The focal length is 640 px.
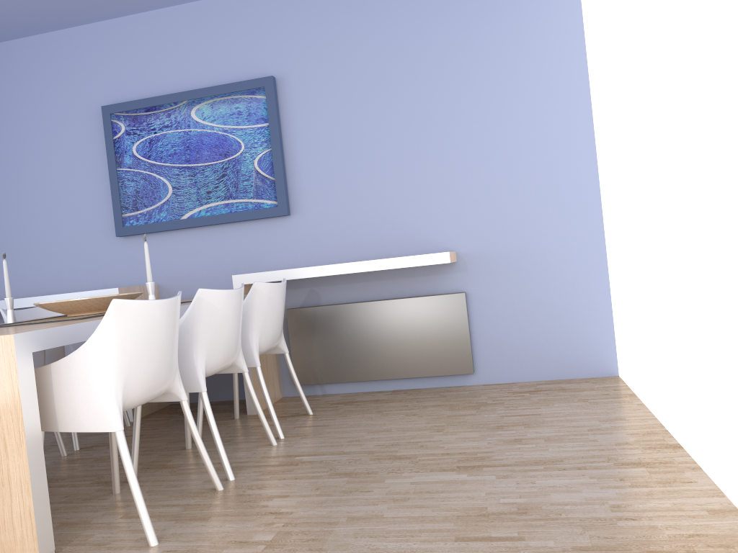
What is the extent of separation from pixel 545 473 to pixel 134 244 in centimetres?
326

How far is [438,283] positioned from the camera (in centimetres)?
401

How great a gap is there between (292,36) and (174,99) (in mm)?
900

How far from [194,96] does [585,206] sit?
2598mm

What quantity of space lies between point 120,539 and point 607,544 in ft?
4.97

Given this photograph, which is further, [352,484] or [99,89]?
[99,89]

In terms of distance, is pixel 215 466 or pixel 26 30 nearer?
pixel 215 466

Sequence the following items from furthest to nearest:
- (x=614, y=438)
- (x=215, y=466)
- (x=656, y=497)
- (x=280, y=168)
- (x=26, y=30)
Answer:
1. (x=26, y=30)
2. (x=280, y=168)
3. (x=215, y=466)
4. (x=614, y=438)
5. (x=656, y=497)

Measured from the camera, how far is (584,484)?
2.15m

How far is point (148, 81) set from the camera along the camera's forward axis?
4377mm

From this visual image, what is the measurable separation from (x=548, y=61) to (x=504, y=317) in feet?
5.13

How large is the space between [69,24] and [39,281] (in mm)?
1820

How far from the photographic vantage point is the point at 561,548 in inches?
67.6

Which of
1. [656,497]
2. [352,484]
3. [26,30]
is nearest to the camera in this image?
[656,497]

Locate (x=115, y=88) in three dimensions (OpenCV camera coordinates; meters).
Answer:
(-1.76, -1.31, 4.43)

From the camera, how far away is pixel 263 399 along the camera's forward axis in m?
3.93

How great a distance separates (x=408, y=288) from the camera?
4.05m

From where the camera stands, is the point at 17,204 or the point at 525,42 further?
the point at 17,204

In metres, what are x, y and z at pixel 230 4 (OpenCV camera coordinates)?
(-0.91, -1.80, 4.23)

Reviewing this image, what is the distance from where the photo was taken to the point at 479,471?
7.86 ft

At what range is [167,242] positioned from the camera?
439cm

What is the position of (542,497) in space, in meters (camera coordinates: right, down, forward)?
(0.56, 0.72, 2.08)

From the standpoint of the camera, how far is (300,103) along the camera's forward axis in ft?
13.6
